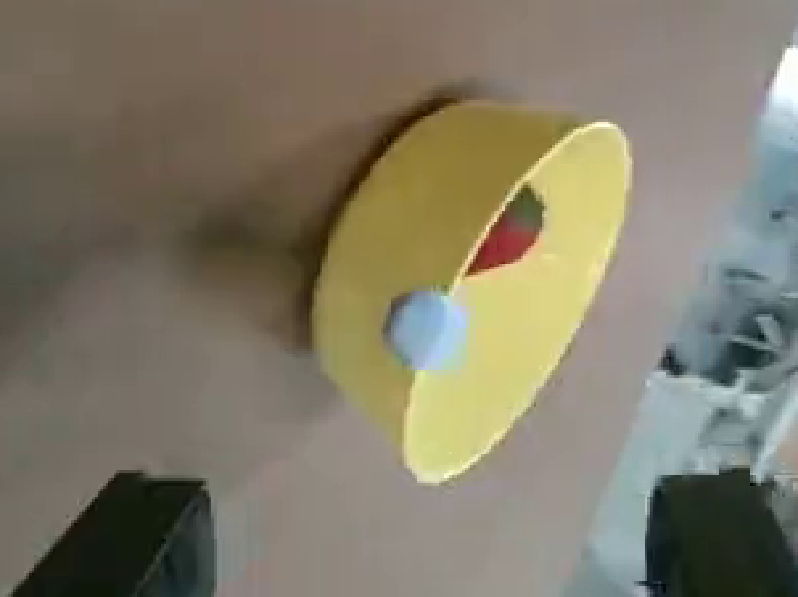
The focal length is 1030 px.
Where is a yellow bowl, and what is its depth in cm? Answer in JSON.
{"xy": [447, 410], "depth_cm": 32.5}
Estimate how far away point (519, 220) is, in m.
0.32
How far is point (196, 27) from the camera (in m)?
0.21
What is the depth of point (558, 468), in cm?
64.7
